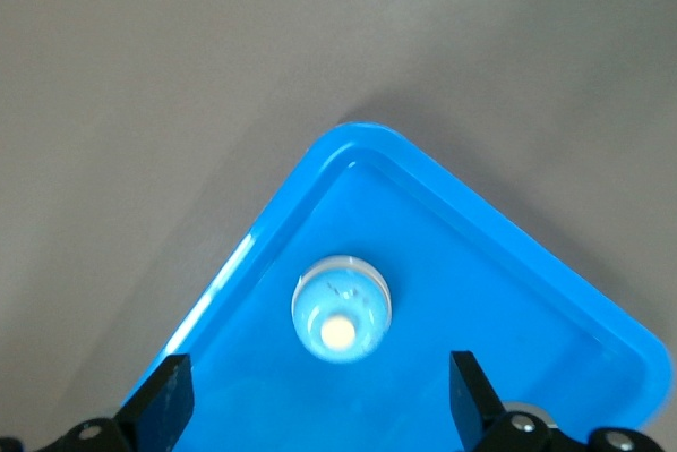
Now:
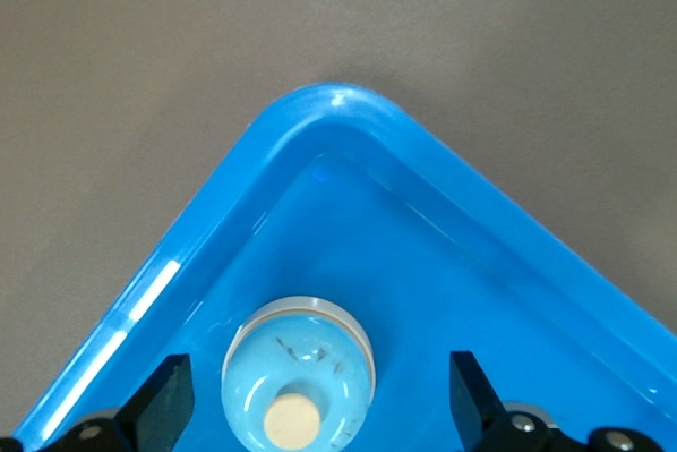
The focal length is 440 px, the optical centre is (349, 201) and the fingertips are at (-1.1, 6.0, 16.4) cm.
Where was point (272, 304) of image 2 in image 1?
[323, 260]
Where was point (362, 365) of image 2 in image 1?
[381, 299]
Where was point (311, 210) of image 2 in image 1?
[348, 199]
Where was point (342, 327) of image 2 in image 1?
[368, 276]
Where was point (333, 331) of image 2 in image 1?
[362, 279]
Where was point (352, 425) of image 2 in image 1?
[375, 337]
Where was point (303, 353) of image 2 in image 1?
[343, 291]
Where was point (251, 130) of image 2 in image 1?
[308, 154]
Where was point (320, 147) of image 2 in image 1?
[355, 160]
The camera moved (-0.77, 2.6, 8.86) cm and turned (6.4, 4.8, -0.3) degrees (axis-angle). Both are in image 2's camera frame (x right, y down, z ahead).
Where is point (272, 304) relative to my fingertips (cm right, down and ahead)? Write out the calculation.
In image 1: (323, 260)
Lens distortion: small, but the shift is too small to rely on once the turn is undone
Depth ≈ 18.8 cm
Right of the camera = (x - centre x) × depth / focal length = (272 - 349) × 18.8 / 440 = -3.3 cm
Down from the camera = (y - centre y) × depth / focal length = (304 - 201) × 18.8 / 440 = 4.4 cm
Offset = (right, down, depth) - fingertips = (-3.3, 4.4, 18.8) - (-1.1, 6.0, 16.4) = (-2.2, -1.6, 2.4) cm
Between the fingers? no
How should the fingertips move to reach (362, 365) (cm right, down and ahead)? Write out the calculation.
In image 1: (381, 299)
Lens distortion: small
Without the rotation = (381, 299) rotated by (-6.4, -4.8, 0.3) degrees = (344, 352)
Disparity in x = 344 - 362 = -18 px
Pixels from centre = 344 - 349 = -5 px
Depth = (focal length × move right - pixels from centre × move ahead) / disparity = (440 × (-0.77) - (-5) × 8.86) / (-18) = (-338.8 - (-44.3)) / (-18) = -294.5 / (-18) = 16.4 cm
Right of the camera = (x - centre x) × depth / focal length = (362 - 349) × 16.4 / 440 = 0.5 cm
Down from the camera = (y - centre y) × depth / focal length = (365 - 201) × 16.4 / 440 = 6.1 cm
Offset = (right, down, depth) - fingertips = (0.5, 6.1, 16.4) - (-1.1, 6.0, 16.4) = (1.6, 0.1, 0.0) cm
Between the fingers? yes
